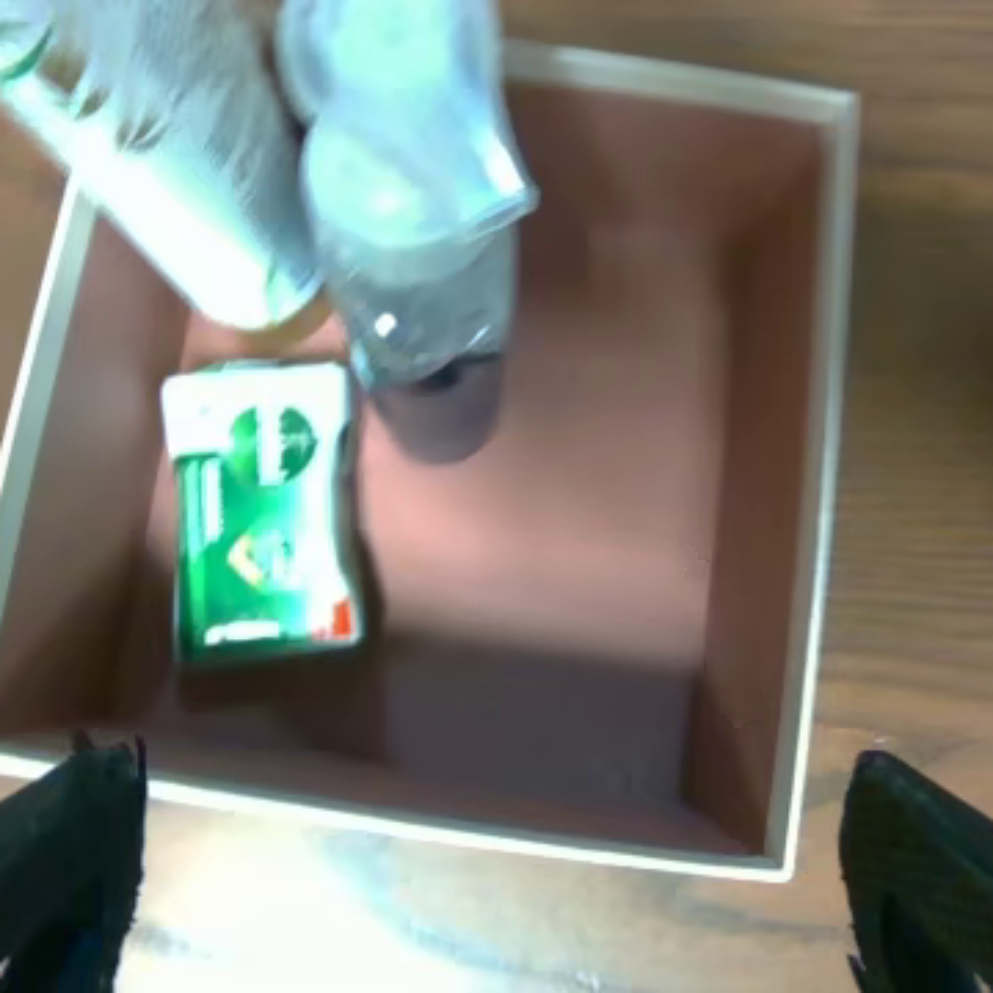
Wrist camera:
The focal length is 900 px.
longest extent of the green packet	8.9 cm.
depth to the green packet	27.0 cm.
